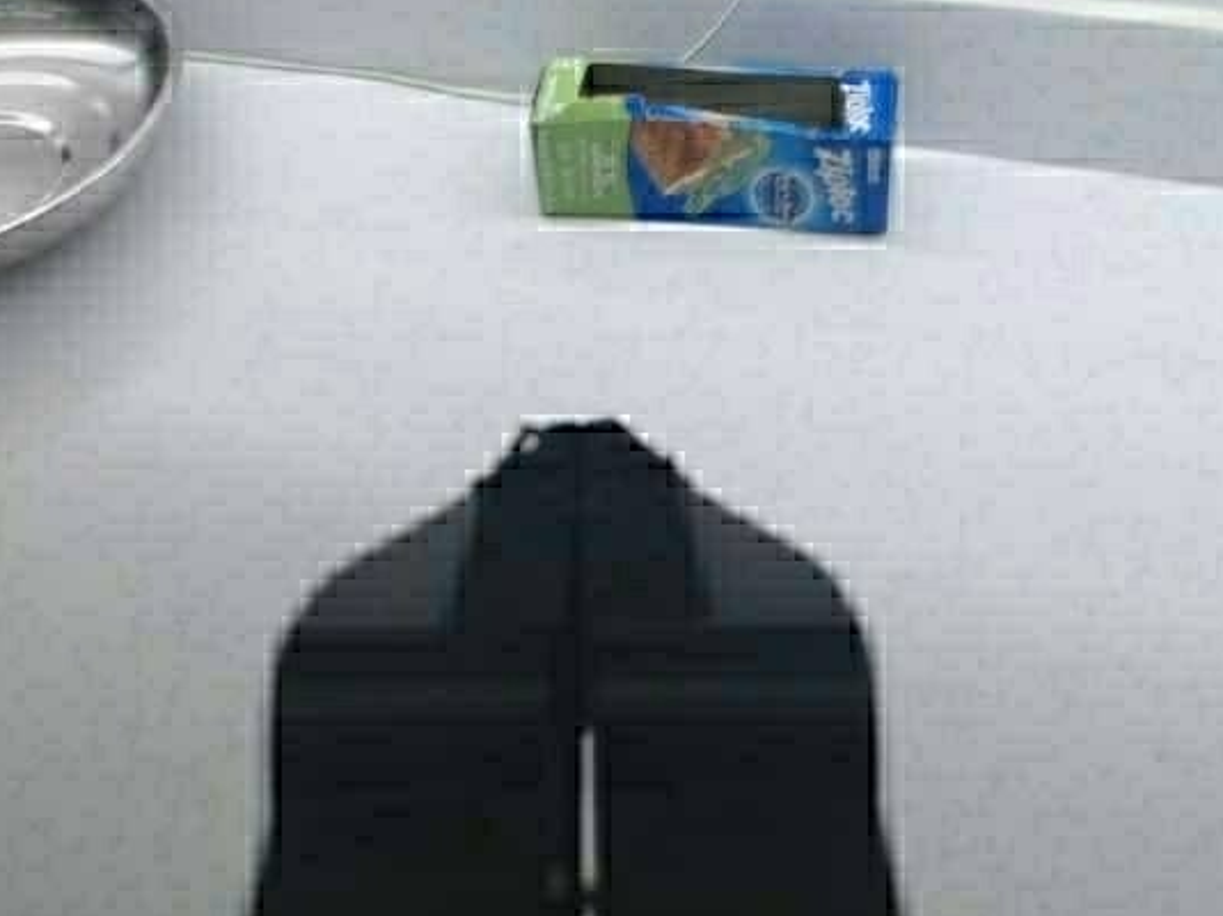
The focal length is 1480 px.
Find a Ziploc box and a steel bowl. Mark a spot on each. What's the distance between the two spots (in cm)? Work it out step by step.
Ziploc box: at (724, 145), depth ≈ 68.1 cm
Steel bowl: at (8, 83), depth ≈ 80.7 cm
Gap in the image plane ≈ 38.9 cm
Depth gap = 80.7 - 68.1 = 12.6 cm
Total distance = √(gap in the image plane² + depth gap²) = √(38.9² + 12.6²) = 40.9 cm
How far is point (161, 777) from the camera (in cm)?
54.7
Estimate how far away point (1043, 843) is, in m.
0.508
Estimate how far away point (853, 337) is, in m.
0.667
